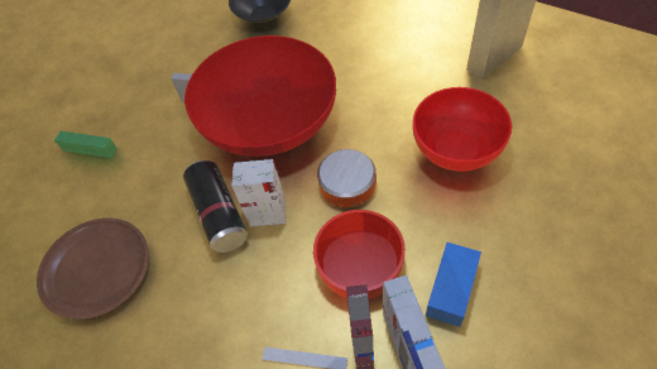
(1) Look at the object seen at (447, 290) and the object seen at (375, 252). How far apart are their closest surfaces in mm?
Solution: 44
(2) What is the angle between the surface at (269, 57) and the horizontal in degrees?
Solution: 55
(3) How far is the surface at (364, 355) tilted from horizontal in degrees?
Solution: 90
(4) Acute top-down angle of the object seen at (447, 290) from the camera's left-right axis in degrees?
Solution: 69
